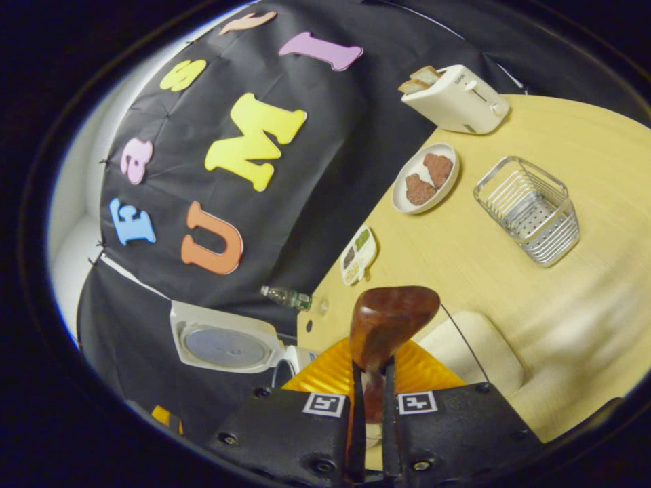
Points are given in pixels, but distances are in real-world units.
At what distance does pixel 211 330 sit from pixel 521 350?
450 millimetres

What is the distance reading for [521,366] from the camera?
125 mm

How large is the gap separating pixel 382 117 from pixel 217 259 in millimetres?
892

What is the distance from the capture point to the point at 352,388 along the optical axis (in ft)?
0.254

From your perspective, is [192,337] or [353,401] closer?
[353,401]

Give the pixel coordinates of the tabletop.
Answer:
(609, 203)

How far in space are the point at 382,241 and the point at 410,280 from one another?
0.590ft

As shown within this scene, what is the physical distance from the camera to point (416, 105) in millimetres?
366

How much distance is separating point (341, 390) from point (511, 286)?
251 millimetres

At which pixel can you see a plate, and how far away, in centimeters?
[425, 177], 45.5 centimeters

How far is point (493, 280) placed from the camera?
0.222 meters

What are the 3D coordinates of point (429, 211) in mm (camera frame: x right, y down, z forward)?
(213, -78, 410)

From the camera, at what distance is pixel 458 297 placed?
267 mm

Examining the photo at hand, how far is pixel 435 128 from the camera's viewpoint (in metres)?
0.592

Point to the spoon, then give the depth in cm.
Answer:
(387, 325), 7.1 cm

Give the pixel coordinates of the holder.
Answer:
(531, 210)

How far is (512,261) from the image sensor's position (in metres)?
0.204

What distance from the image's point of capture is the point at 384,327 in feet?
0.237

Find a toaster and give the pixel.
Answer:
(457, 98)

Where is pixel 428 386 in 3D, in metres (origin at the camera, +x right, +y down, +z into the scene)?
(0.042, 0.073, 0.069)

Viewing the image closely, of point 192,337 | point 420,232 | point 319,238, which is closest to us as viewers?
point 192,337

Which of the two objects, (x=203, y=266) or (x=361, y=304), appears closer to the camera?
(x=361, y=304)
